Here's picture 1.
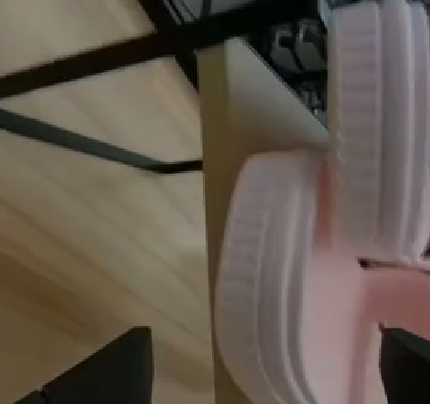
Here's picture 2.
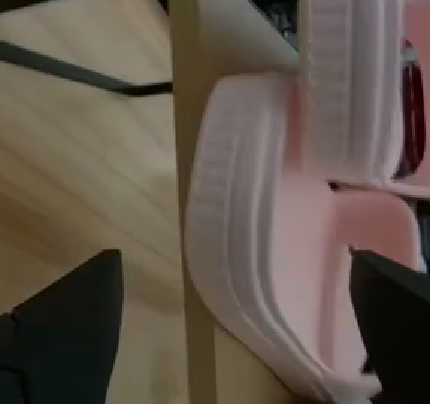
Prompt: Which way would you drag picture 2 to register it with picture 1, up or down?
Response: down

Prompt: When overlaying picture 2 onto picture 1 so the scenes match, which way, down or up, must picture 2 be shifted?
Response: down

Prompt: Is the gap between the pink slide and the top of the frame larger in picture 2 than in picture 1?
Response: no

